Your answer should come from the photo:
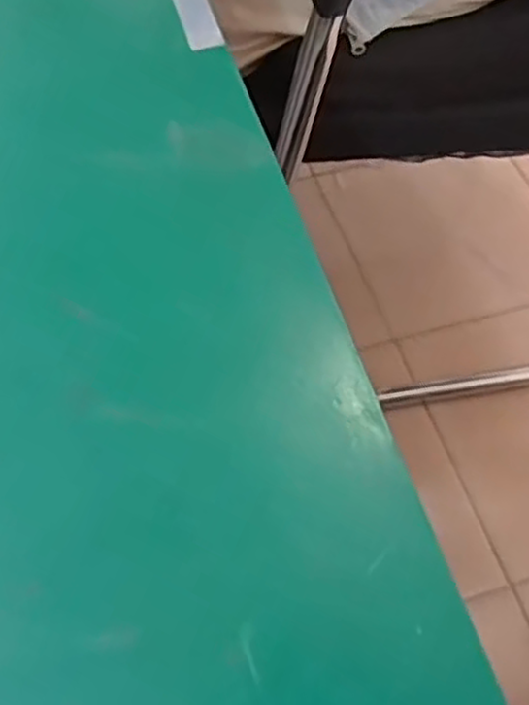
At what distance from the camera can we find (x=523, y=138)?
606mm

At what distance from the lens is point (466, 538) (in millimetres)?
821

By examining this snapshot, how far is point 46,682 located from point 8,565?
3.06 inches

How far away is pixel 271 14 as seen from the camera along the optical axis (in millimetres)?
503

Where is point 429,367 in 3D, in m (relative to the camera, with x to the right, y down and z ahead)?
(0.201, 0.011, 0.921)

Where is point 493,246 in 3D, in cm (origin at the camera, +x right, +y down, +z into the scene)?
(31.5, -15.3, 101.6)

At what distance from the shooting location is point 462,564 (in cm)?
80.8

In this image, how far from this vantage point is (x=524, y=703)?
0.758 metres

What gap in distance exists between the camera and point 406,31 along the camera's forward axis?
521 millimetres

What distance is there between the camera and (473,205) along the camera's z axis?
1043 mm

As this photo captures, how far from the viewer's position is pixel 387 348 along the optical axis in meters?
0.933

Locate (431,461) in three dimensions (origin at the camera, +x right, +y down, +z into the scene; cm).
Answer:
(18.6, 11.5, 86.0)

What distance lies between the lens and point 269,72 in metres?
0.559
